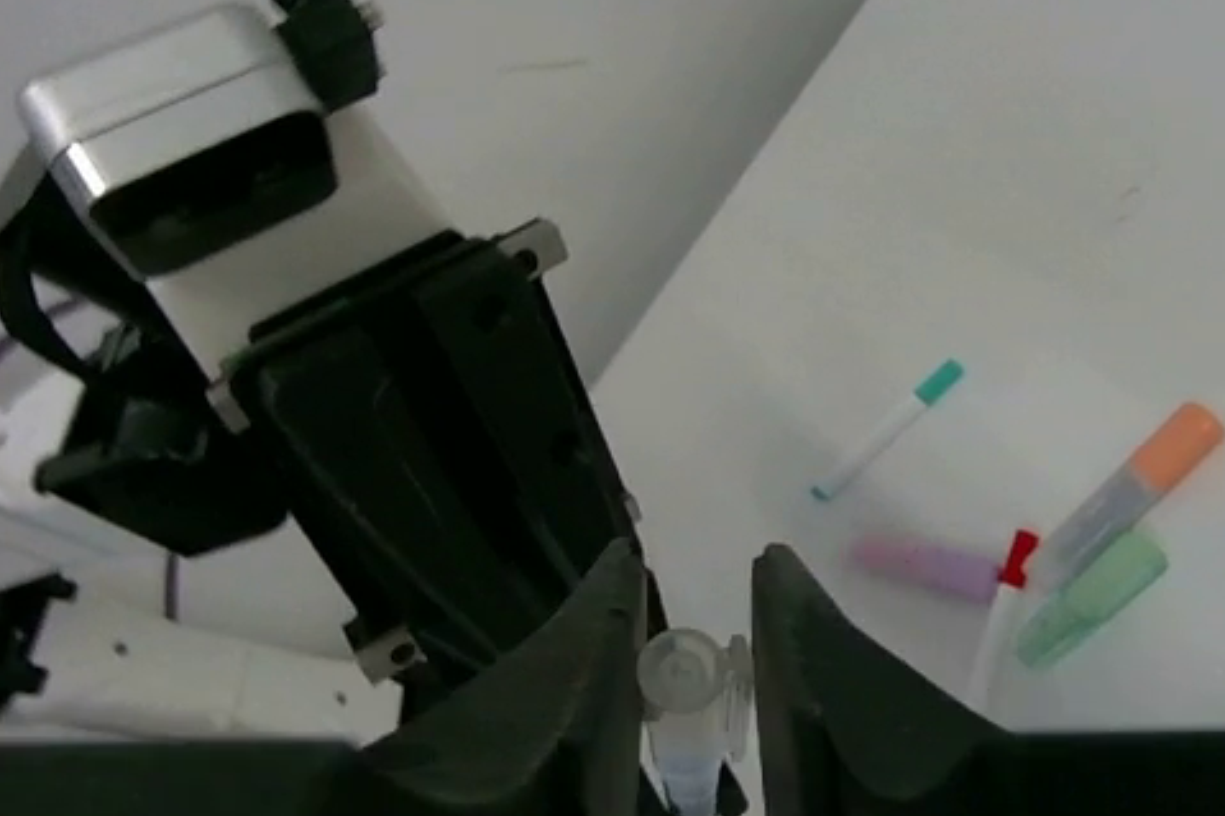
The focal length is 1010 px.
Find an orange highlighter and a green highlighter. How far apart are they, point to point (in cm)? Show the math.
Orange highlighter: pixel (1193, 431), depth ≈ 47.4 cm
Green highlighter: pixel (1136, 558), depth ≈ 47.5 cm
Difference in the image plane ≈ 6.6 cm
Depth difference = 47.5 − 47.4 = 0.1 cm
Total distance = √(difference in the image plane² + depth difference²) = √(6.6² + 0.1²) = 6.6 cm
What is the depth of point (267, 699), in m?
0.548
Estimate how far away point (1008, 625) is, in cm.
51.8
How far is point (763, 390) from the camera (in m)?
0.728
